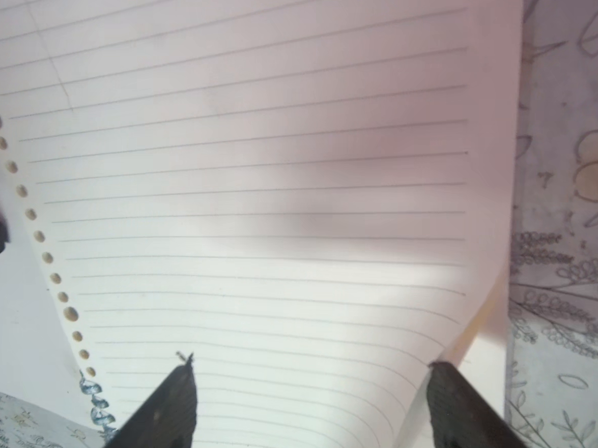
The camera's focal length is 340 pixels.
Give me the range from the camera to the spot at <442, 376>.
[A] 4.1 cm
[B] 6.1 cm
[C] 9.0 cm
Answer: C
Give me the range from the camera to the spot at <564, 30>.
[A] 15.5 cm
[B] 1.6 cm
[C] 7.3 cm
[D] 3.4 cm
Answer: C
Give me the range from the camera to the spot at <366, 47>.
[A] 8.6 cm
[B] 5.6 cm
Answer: A
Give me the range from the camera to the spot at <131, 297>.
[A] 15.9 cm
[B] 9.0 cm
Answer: A
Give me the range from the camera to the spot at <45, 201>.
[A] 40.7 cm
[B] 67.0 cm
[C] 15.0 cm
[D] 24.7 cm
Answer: C
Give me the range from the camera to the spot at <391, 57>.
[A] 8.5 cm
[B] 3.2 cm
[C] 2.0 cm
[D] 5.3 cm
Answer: A
